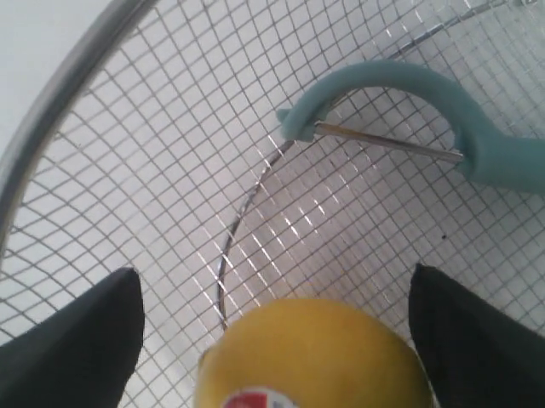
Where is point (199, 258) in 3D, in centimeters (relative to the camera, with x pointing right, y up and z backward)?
(-2.7, -2.8, -15.8)

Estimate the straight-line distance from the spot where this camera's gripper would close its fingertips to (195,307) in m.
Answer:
0.051

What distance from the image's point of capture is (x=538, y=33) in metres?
0.167

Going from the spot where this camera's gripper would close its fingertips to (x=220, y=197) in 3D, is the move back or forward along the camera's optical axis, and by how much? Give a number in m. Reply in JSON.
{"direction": "forward", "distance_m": 0.038}

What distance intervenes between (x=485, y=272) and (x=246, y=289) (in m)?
0.092

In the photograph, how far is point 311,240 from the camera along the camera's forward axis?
6.36 inches

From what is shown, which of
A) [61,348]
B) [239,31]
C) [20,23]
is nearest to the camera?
[61,348]

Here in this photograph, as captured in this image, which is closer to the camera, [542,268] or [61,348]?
[61,348]

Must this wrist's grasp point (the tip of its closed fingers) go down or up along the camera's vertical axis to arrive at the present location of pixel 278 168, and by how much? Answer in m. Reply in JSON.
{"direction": "up", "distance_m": 0.038}

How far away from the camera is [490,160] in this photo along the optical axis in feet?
0.466

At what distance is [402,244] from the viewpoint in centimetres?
16.2

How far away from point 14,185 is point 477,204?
0.507 feet

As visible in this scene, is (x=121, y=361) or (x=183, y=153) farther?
(x=183, y=153)

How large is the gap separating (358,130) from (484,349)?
0.316ft

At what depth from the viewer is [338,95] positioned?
159 mm

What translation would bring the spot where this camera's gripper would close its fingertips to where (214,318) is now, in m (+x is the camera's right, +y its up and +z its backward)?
(-0.023, -0.018, -0.039)

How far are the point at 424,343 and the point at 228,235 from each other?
78 millimetres

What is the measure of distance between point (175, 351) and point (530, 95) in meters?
0.169

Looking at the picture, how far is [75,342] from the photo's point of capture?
0.082 metres

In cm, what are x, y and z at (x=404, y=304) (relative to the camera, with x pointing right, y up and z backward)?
(5.1, -4.6, -16.0)

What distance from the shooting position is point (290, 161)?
0.527 ft

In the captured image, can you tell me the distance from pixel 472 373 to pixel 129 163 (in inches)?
5.09

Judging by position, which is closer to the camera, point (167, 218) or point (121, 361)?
point (121, 361)

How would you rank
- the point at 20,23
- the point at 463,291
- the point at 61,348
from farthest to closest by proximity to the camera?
the point at 20,23 → the point at 463,291 → the point at 61,348

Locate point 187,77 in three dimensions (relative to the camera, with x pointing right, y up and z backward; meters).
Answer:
(-0.031, 0.039, -0.155)

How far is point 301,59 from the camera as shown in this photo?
0.153 metres

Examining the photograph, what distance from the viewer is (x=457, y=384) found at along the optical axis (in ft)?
0.306
